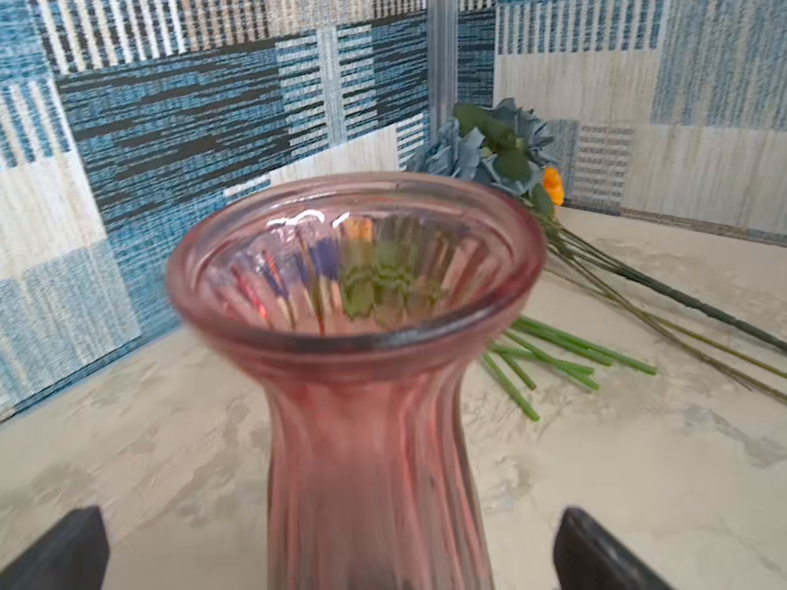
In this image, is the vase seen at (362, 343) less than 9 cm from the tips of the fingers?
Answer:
Yes
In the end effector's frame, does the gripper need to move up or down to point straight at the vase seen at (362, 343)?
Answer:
Up
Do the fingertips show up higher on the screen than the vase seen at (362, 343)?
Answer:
No
